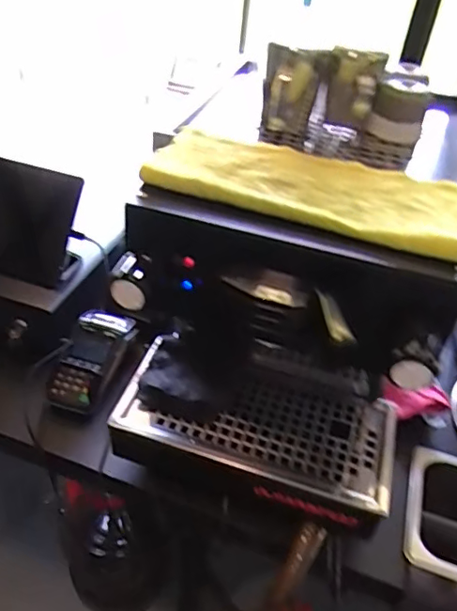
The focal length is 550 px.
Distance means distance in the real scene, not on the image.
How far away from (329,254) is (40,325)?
501 millimetres

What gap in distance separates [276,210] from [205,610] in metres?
0.821

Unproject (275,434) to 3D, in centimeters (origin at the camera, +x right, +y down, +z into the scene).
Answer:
(5.6, 15.5, 66.1)

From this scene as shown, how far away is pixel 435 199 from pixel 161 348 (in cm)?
38.1

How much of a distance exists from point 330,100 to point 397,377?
1.336 ft

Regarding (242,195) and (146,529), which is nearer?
(242,195)

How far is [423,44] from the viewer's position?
859mm

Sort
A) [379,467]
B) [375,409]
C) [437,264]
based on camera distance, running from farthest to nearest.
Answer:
[375,409] → [379,467] → [437,264]

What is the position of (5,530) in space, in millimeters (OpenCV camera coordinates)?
(-638, 642, 1530)

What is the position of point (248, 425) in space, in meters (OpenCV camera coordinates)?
(0.024, 0.145, 0.665)

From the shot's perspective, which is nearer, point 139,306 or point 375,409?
point 139,306

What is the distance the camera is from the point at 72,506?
136.3 cm

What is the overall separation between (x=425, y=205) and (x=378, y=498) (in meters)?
0.317

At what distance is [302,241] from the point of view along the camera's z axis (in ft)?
1.509

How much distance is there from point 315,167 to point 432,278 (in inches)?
7.02

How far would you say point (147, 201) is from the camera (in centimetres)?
49.6

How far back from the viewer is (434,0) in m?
0.826

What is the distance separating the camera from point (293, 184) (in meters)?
0.540

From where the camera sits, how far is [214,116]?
1.051 m

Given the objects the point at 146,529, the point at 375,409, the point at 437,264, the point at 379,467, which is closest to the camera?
the point at 437,264

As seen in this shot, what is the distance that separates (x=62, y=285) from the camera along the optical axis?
0.842 m

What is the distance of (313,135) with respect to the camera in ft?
2.182

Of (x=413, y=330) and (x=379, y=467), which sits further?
(x=379, y=467)
